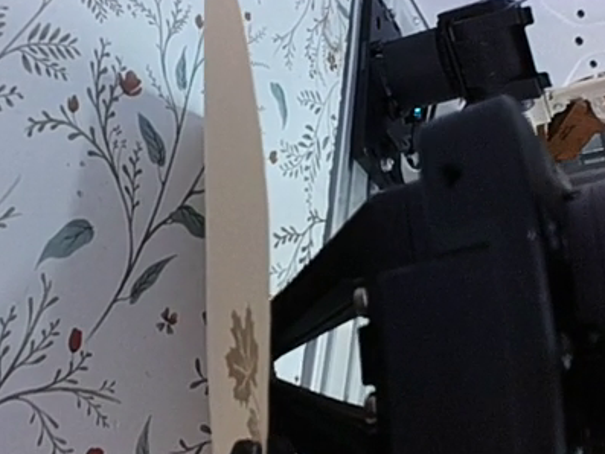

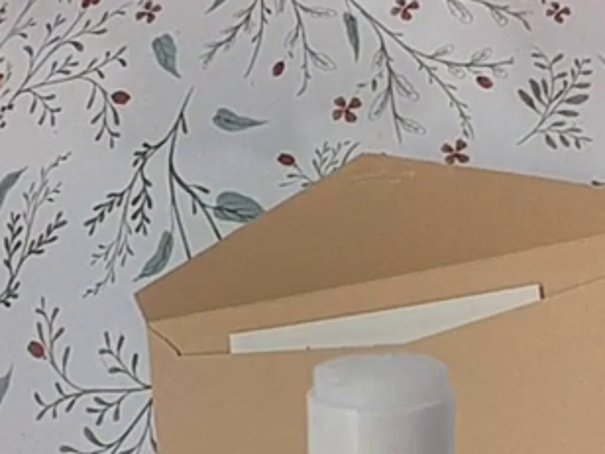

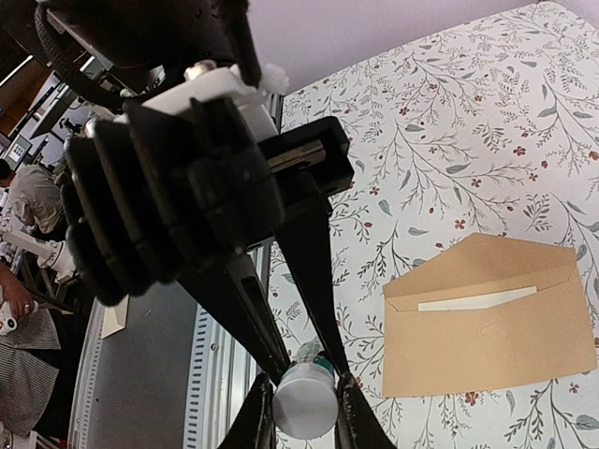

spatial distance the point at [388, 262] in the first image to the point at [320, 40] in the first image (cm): 30
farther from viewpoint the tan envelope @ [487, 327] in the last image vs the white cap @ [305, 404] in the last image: tan envelope
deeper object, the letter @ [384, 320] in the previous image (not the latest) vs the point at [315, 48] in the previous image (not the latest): point at [315, 48] in the previous image (not the latest)
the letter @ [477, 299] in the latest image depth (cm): 29
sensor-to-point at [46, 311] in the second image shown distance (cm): 30
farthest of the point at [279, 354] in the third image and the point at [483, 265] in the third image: point at [483, 265] in the third image
